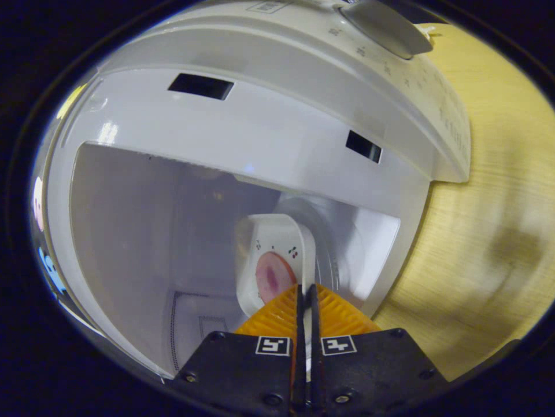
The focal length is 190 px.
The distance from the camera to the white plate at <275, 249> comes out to 18.1 cm.
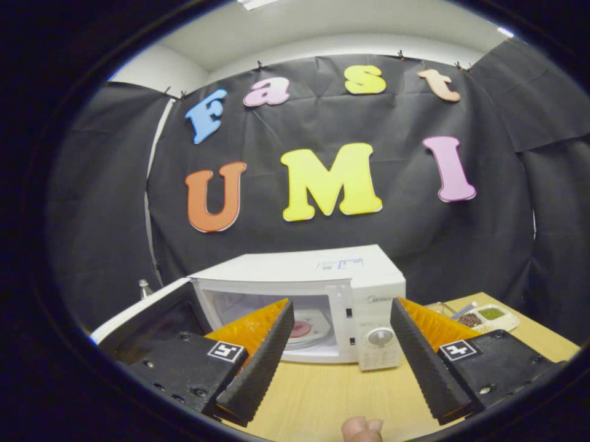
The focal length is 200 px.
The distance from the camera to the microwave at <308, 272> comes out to 35.3 cm.
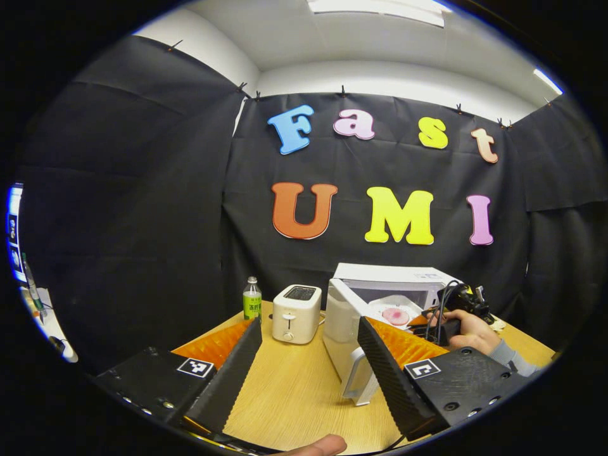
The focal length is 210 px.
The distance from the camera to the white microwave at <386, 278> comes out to 51.6 cm.
